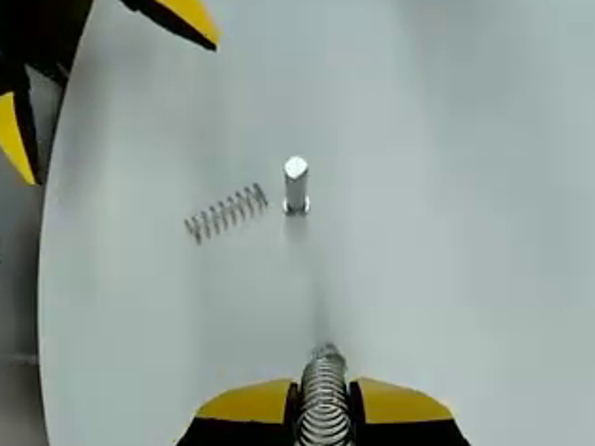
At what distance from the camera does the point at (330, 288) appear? 9.2in
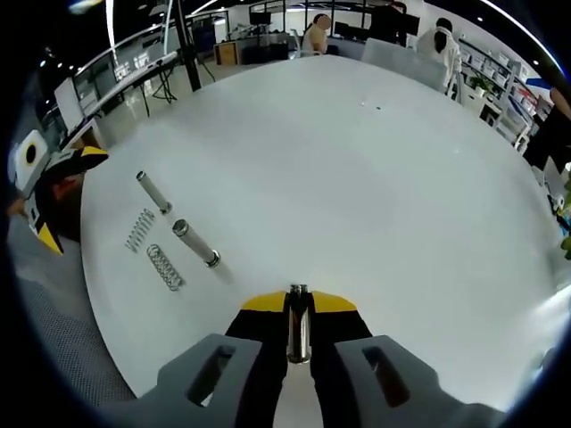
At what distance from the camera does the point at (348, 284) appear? 5.5in
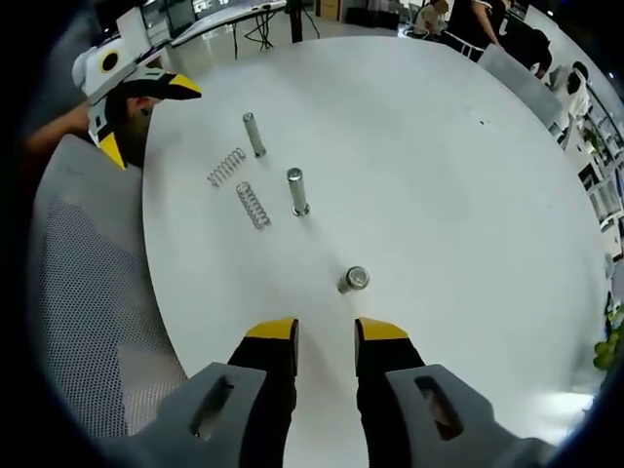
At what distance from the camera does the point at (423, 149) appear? 9.2in
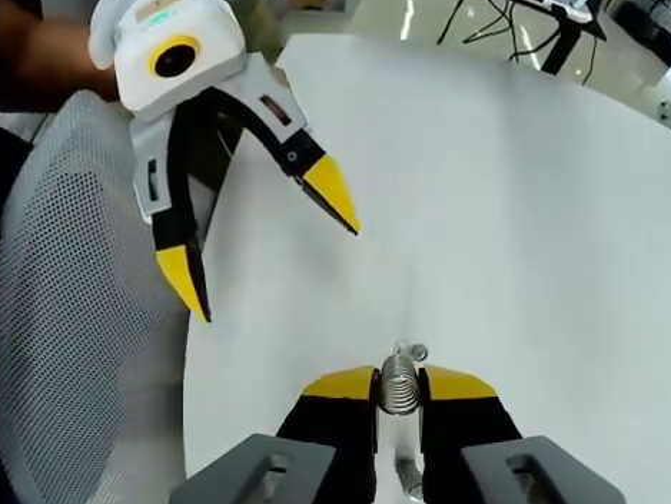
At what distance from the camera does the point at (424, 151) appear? 11.2in
